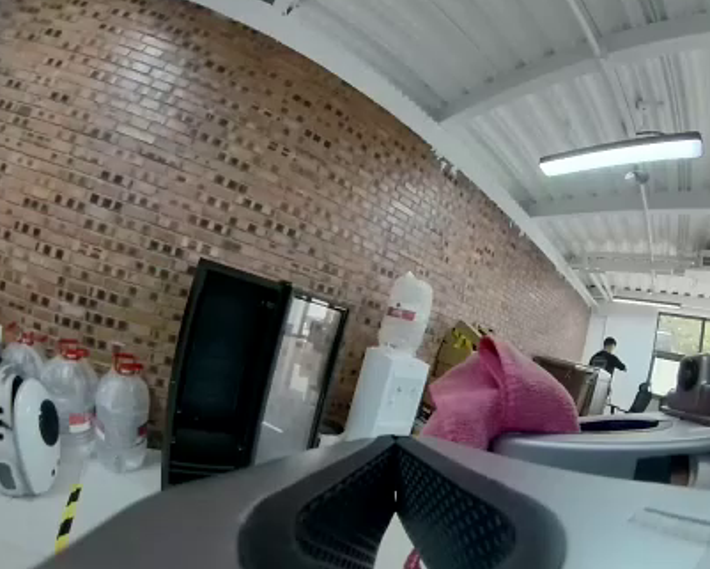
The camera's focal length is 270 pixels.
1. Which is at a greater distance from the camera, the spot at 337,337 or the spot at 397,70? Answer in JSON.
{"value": "spot at 397,70"}
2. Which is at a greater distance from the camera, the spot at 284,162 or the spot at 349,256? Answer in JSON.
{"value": "spot at 349,256"}
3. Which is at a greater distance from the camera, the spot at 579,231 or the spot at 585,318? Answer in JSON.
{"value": "spot at 585,318"}
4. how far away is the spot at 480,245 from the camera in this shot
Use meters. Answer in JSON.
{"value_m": 2.35}
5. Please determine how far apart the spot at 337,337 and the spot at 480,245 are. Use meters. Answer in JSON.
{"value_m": 1.76}
